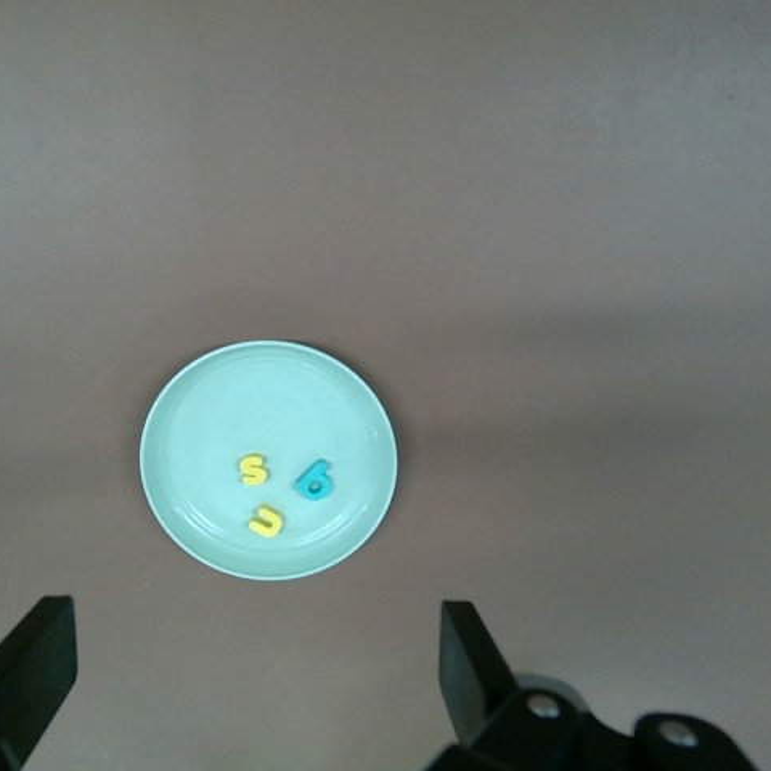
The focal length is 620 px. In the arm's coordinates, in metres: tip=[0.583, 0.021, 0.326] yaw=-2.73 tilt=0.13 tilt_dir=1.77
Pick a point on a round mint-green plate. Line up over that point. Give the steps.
Round mint-green plate: pixel (273, 400)
Where the gripper would land: (297, 366)
Gap right in the picture ≈ -0.019 m
Gap up in the picture ≈ -0.029 m
Picture right, in the arm's axes = (cos(yaw), sin(yaw)) = (cos(-2.73), sin(-2.73)) = (-0.916, -0.400)
Picture up, in the arm's axes = (-sin(yaw), cos(yaw)) = (0.400, -0.916)
Move = gap right × picture right + gap up × picture up = -0.019 × (-0.916, -0.400) + (-0.029) × (0.400, -0.916) = (0.006, 0.034) m
Goal = tip + move = (0.583, 0.021) + (0.006, 0.034) = (0.589, 0.055) m
Length of the move = √(0.006² + 0.034²) = 0.035 m
Lined up before moving (within 0.02 m)? 0.035 ≥ 0.02, so no
